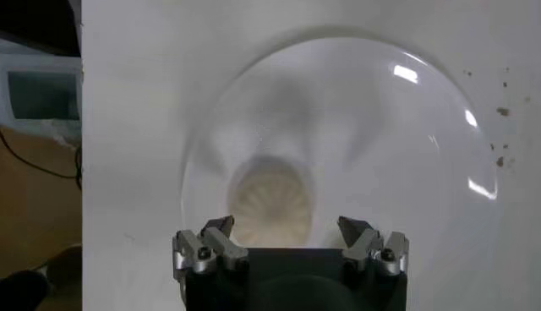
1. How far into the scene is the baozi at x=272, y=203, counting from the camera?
27.6 centimetres.
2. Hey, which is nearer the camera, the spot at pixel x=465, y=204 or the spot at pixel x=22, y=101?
The spot at pixel x=465, y=204.
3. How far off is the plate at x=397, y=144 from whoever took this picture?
29.3 centimetres.
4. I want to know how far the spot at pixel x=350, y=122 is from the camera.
28.7 centimetres.
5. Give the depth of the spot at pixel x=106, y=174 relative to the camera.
27.0 centimetres.
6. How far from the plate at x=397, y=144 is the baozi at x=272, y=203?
14.6 centimetres.
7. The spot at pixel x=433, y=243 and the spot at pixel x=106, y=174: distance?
35.0 centimetres.
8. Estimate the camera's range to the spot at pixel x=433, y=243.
30.2 centimetres.
